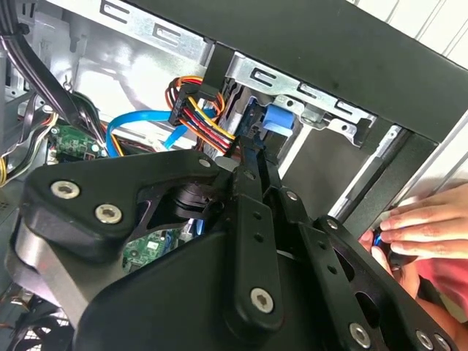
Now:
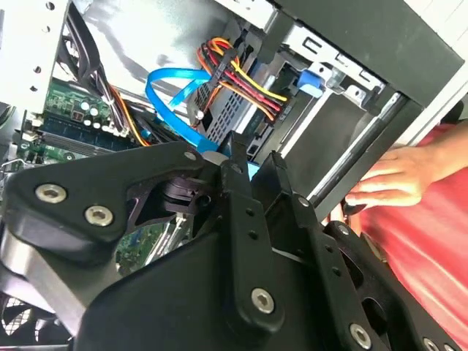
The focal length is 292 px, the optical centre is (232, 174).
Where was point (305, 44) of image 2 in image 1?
[254, 76]
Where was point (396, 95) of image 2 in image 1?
[395, 128]
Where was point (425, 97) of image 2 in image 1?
[437, 129]
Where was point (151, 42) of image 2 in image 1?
[156, 85]
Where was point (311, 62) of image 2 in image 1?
[273, 95]
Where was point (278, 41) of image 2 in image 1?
[222, 74]
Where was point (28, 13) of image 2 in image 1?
out of view
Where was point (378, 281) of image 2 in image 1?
on the gripper
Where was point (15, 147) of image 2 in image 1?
hidden
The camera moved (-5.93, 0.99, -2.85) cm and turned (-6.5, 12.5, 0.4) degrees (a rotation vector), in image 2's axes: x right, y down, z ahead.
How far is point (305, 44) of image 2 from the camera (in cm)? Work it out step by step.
In image 1: (254, 76)
Lens distortion: small
Corrected for the turn = (254, 76) rotated by (6.5, -12.5, -0.4) degrees = (189, 37)
Shift in x = 189 − 305 = -116 px
Pixels from centre = 189 − 232 = -43 px
Depth = (focal length × move right − pixels from centre × move ahead) ÷ shift = (292 × (-5.93) − (-43) × (-2.85)) ÷ (-116) = (-1731.56 − 122.55) ÷ (-116) = -1854.11 ÷ (-116) = 16.0 cm
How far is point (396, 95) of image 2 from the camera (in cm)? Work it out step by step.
In image 1: (395, 128)
Lens distortion: small
Corrected for the turn = (395, 128) rotated by (6.5, -12.5, -0.4) degrees = (322, 98)
Shift in x = 322 − 396 = -74 px
Pixels from centre = 322 − 232 = 90 px
Depth = (focal length × move right − pixels from centre × move ahead) ÷ shift = (292 × (-5.93) − 90 × (-2.85)) ÷ (-74) = (-1731.56 − (-256.5)) ÷ (-74) = -1475.06 ÷ (-74) = 19.9 cm
